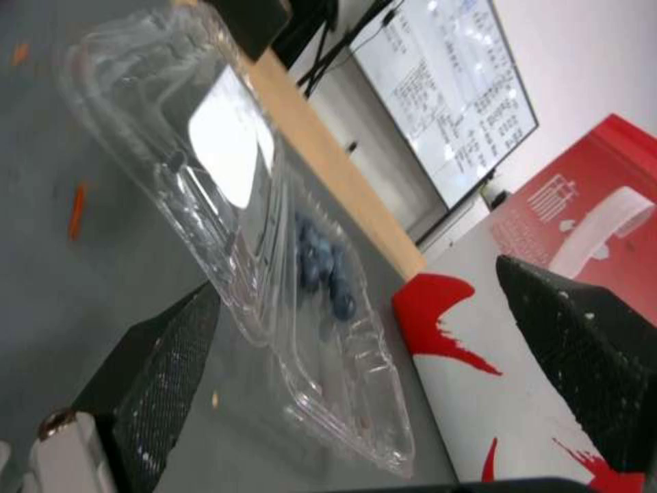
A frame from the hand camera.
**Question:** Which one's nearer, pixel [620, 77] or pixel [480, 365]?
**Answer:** Pixel [480, 365].

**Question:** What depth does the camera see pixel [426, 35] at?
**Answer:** 2.41 m.

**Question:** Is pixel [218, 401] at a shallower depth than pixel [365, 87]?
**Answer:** Yes.

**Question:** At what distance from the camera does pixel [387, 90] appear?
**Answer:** 2.58 m.

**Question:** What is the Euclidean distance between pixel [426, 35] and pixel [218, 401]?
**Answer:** 2.67 m.

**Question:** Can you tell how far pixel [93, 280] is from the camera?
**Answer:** 0.14 m.

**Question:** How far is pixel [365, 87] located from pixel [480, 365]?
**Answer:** 2.65 m.

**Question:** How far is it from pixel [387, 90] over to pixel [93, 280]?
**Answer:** 2.67 m.

